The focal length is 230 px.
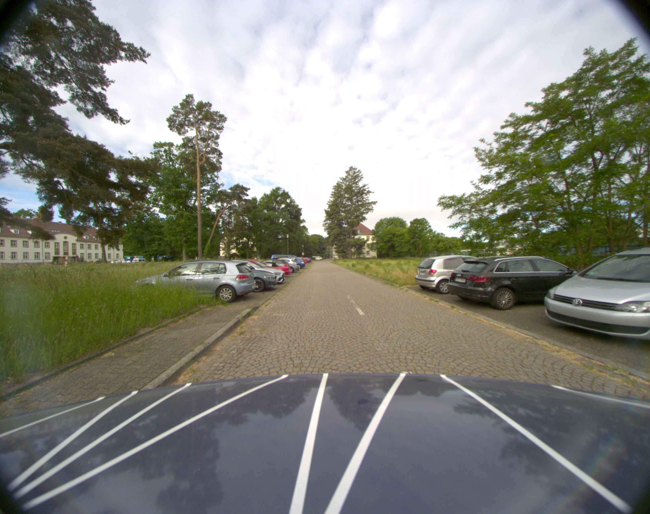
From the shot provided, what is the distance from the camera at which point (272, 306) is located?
26.9ft

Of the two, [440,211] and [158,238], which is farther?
[158,238]

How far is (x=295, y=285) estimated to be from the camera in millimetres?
13568

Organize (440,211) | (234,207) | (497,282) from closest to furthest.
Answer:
1. (497,282)
2. (440,211)
3. (234,207)

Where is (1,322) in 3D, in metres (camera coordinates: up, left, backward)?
(-0.90, 4.66, -3.27)

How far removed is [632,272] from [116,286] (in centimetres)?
1095

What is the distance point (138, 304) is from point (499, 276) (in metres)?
8.86

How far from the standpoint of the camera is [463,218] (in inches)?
506

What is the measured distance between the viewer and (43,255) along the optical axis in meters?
79.1

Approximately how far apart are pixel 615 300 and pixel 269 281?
1015 centimetres

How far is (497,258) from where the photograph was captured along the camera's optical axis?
12.2 m

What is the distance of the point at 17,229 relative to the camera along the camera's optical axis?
847 centimetres

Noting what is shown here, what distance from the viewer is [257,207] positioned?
56722 millimetres

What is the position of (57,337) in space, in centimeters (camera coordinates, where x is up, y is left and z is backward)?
(-115, 398, -338)

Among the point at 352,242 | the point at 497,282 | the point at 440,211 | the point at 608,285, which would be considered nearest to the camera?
the point at 608,285

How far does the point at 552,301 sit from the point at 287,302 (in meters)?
7.41

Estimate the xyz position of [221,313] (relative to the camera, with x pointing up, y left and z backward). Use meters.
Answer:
(-1.55, 3.00, -6.52)

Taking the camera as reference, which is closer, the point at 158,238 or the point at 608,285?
the point at 608,285

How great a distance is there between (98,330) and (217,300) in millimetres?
3811

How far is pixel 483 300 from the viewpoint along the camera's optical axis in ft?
20.3

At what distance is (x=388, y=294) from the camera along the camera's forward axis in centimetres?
988

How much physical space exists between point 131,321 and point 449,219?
13607mm

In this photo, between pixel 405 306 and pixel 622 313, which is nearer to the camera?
pixel 622 313
